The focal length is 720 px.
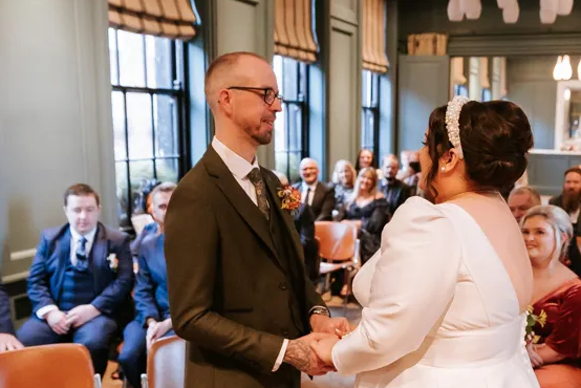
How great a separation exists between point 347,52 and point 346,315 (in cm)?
424

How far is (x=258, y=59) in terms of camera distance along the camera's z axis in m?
2.13

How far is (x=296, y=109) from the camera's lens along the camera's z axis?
8.62 metres

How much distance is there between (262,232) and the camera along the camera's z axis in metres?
2.12

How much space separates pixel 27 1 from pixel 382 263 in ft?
11.8

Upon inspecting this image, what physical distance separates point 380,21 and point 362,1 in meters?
1.03

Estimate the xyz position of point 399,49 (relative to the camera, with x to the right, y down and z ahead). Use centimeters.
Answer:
(171, -225, 1132)

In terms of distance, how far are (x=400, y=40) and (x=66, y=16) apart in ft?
23.9

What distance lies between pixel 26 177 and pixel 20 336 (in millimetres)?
992

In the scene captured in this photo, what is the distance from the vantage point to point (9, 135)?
14.7 ft

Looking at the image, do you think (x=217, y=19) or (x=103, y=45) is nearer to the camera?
(x=103, y=45)

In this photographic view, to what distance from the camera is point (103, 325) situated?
13.7ft

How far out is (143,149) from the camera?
6.14m

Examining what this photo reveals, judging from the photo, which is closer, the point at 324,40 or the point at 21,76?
the point at 21,76

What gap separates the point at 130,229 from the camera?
5.93m

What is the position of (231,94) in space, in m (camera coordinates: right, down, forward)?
(-0.16, -0.28, 2.11)

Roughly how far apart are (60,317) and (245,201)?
7.93ft

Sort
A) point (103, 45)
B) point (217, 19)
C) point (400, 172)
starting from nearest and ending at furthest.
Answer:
point (103, 45)
point (217, 19)
point (400, 172)

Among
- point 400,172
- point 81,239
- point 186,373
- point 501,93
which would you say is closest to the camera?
point 186,373

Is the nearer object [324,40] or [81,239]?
[81,239]

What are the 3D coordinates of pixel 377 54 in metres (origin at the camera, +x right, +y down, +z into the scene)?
(1.26, -2.02, 10.51)

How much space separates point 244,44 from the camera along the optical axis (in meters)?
7.10

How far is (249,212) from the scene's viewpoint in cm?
210
